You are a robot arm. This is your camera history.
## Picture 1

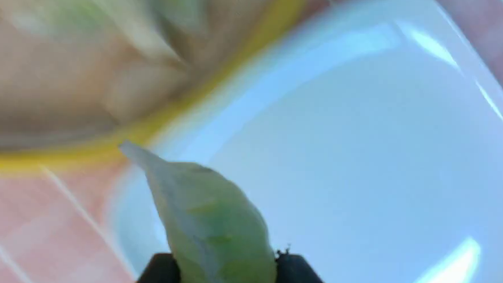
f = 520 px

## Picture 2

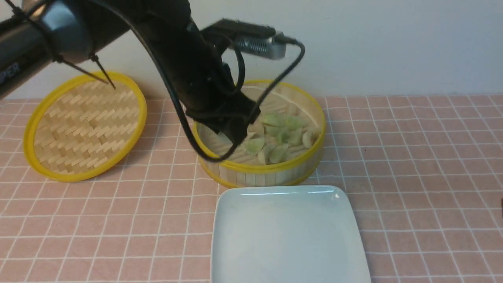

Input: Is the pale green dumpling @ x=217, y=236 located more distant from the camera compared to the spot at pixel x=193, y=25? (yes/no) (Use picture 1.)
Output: No
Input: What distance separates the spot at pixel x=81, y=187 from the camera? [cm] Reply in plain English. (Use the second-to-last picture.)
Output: Along the camera's viewing axis, the spot at pixel x=81, y=187 is 28.3 cm out.
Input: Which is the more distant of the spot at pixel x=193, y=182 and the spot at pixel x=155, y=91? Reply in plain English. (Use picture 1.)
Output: Comparing the spot at pixel x=193, y=182 with the spot at pixel x=155, y=91, the object at greater depth is the spot at pixel x=155, y=91.
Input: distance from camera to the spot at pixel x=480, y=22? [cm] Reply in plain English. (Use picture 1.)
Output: From where the picture was taken, the spot at pixel x=480, y=22 is about 34.1 cm away.
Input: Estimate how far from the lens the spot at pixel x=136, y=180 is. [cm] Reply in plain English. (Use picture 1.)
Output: The photo places the spot at pixel x=136, y=180 at a depth of 26.8 cm.
